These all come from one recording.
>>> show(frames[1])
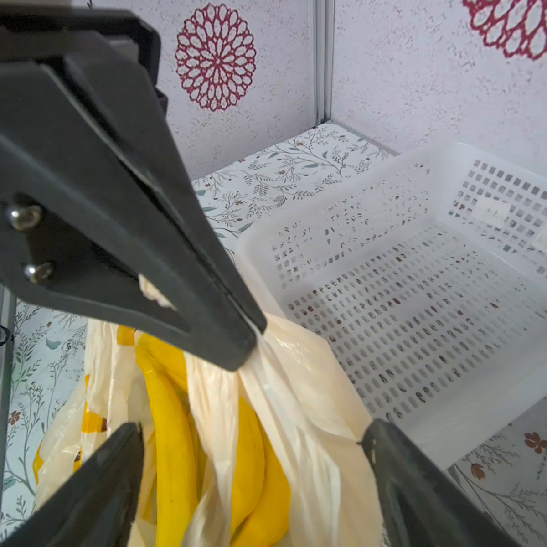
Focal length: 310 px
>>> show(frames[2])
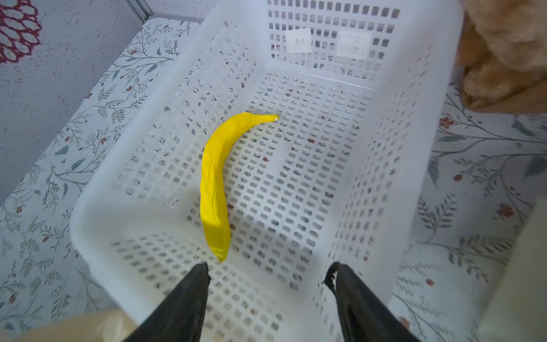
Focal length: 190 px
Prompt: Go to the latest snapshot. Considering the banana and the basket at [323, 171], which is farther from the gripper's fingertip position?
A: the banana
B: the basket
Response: B: the basket

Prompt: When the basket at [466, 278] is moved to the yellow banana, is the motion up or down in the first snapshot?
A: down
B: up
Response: A: down

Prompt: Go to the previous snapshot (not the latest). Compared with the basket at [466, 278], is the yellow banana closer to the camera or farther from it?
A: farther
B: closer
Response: B: closer

